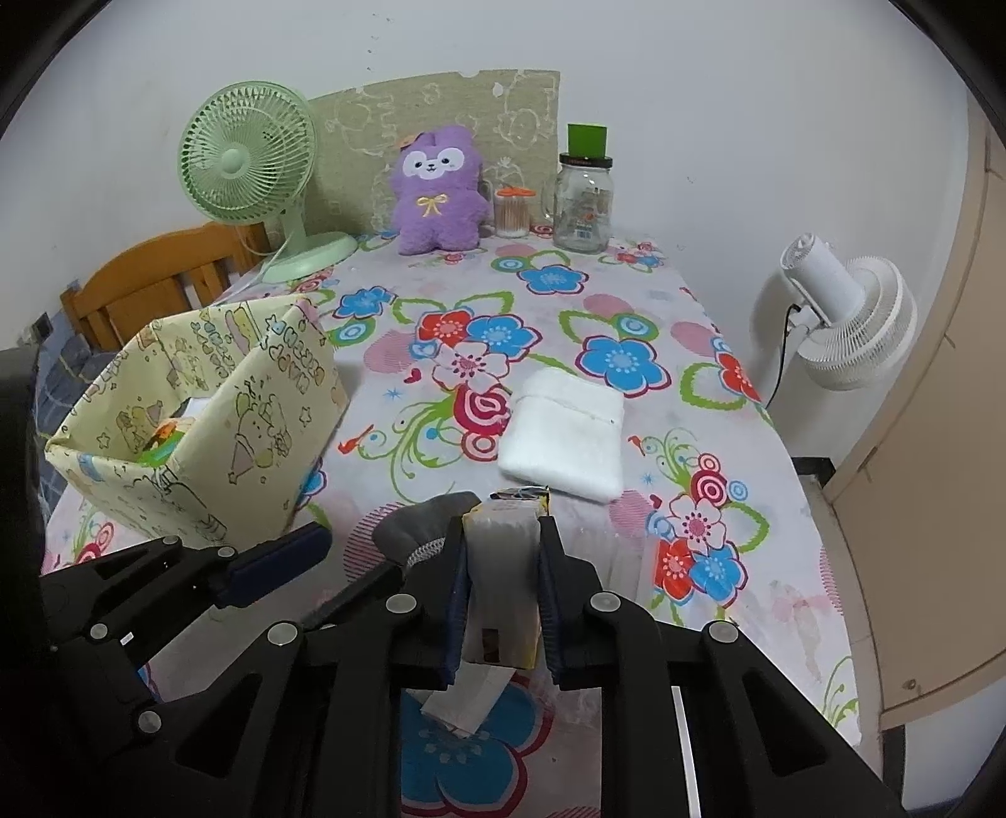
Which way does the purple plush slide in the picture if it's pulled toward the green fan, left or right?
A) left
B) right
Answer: A
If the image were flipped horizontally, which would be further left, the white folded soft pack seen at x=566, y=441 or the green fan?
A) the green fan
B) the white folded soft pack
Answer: B
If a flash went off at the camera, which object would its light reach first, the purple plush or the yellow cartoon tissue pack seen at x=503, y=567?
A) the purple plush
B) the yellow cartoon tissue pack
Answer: B
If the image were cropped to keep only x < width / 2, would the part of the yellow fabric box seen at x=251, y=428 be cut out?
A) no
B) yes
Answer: A
